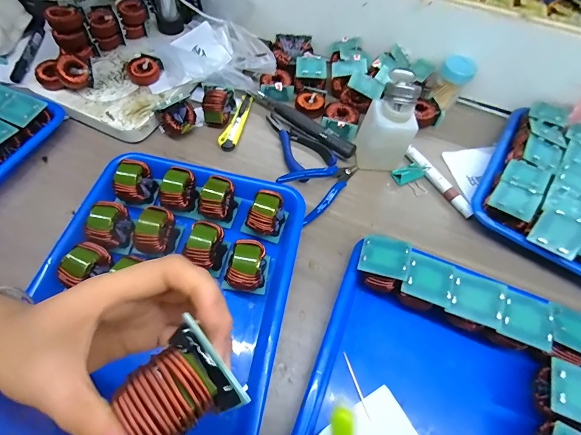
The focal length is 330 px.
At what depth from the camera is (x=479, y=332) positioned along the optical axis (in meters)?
0.353

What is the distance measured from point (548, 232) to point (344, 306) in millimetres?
245

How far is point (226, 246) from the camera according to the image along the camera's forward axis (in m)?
0.373

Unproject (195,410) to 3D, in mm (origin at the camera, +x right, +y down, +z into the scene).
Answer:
(-39, 78, 130)

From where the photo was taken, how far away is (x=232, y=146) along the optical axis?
0.457 meters

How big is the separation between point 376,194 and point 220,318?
34.5 cm

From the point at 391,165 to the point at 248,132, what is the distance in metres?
0.209

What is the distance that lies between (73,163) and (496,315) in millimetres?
531

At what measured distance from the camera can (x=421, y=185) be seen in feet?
1.519

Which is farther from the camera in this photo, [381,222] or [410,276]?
[381,222]

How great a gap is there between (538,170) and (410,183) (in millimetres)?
147

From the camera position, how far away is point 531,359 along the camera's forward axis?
342mm

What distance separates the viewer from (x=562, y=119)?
0.483 m

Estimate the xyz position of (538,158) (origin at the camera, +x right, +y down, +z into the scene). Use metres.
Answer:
(0.314, -0.075, 0.446)

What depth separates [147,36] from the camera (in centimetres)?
53.9

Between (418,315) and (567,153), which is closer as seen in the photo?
(418,315)

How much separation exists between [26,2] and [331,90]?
1.779 feet

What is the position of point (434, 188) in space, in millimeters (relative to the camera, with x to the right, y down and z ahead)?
(194, -39, 465)

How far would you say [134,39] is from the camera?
524 mm

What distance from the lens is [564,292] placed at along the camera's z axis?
407 mm

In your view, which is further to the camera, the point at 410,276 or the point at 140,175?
the point at 140,175
